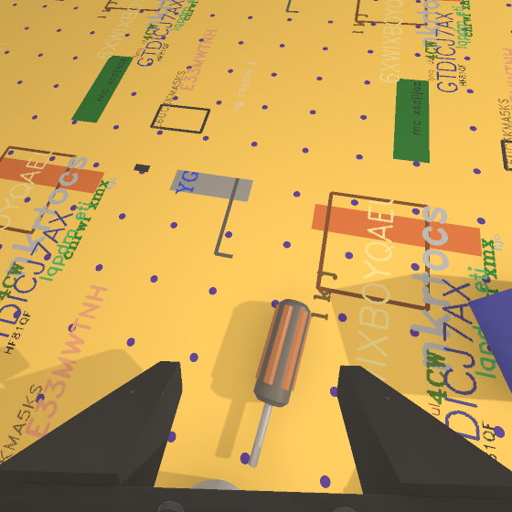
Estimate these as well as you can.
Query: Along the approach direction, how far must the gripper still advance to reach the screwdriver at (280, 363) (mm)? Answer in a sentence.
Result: The fingertips would come level with the screwdriver at (280, 363) after a forward move of 44 mm.
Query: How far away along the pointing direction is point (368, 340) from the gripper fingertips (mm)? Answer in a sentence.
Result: The forward offset of point (368, 340) from the gripper's fingertips along the approach axis is 69 mm.
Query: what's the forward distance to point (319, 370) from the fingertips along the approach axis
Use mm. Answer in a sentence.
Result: Looking down the gripper's axis, the fingertips are behind point (319, 370) by 58 mm.
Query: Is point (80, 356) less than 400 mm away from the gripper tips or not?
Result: yes
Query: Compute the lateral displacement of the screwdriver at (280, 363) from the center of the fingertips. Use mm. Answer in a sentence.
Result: The lateral offset of the screwdriver at (280, 363) from the gripper fingertips is 11 mm to the right.
